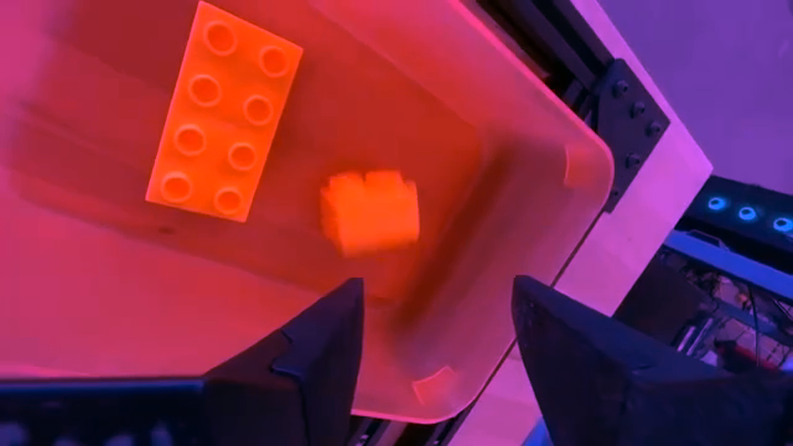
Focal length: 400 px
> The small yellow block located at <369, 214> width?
~41mm.
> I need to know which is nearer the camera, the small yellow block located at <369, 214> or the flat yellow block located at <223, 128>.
The flat yellow block.
